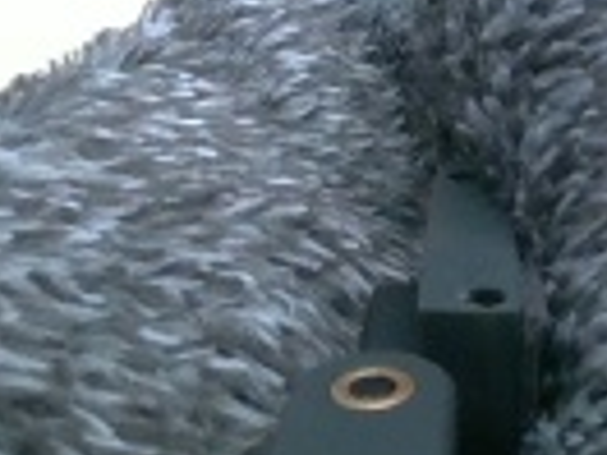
The estimated depth of the point at (379,153) from the camera is 4.7 inches.
Relative to the camera, the grey cloth at (246,167) sits at a depth of 4.4 inches.
From the lens, the point at (489,314) is about 3.2 inches away.
The distance of the point at (379,153) from the grey cloth at (246,167) is about 0.6 inches.
The depth of the point at (567,291) is 3.5 inches.
